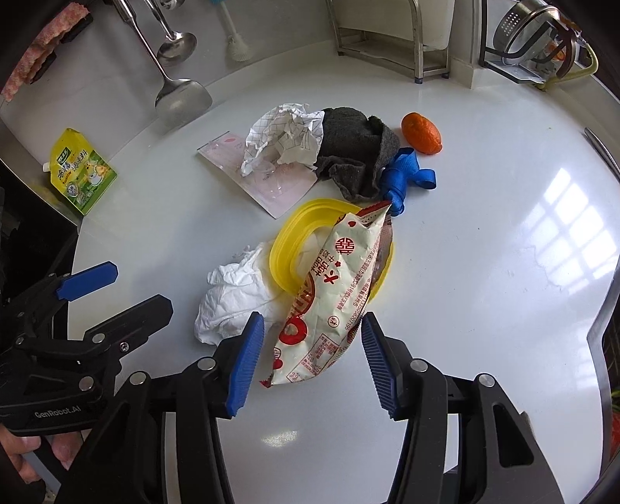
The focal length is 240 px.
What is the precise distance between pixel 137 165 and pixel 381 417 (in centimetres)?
51.6

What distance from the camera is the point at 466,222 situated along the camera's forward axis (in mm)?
155

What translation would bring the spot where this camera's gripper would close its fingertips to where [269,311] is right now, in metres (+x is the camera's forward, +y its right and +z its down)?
(0.017, -0.027, -0.007)

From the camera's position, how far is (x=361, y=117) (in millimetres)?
185

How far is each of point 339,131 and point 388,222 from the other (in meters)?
0.10

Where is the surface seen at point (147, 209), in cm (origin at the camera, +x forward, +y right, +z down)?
(25.5, -21.7, -7.2)

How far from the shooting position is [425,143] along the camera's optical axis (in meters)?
0.18

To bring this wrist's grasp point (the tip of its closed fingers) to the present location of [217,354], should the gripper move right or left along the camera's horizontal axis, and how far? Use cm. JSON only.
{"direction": "left", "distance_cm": 3.9}

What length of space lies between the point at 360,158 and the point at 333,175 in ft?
0.08

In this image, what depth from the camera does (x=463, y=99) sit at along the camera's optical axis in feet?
0.72

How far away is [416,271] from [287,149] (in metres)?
0.14

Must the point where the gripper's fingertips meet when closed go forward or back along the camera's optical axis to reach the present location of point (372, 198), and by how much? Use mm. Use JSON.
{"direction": "forward", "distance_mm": 39}

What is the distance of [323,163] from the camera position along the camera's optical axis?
180mm

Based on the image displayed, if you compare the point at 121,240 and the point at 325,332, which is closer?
the point at 325,332

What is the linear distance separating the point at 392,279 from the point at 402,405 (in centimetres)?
10.0

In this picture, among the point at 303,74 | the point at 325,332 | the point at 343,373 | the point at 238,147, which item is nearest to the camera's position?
the point at 325,332

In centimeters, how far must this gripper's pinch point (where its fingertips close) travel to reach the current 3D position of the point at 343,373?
3.7

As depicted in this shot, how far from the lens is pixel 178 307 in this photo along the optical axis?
182 mm

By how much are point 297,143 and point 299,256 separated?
0.287 ft

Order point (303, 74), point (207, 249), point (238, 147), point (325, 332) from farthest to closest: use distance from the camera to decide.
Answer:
point (303, 74) > point (238, 147) > point (207, 249) > point (325, 332)

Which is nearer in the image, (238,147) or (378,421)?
(378,421)

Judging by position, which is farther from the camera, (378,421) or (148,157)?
(148,157)

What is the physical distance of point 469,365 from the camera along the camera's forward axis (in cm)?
11.7

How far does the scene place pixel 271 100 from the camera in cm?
29.5

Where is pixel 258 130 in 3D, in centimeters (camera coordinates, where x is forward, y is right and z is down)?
(17.4, -4.5, -11.3)

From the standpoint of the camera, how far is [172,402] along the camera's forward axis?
61mm

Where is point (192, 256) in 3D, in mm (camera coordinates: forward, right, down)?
(200, -109, -7)
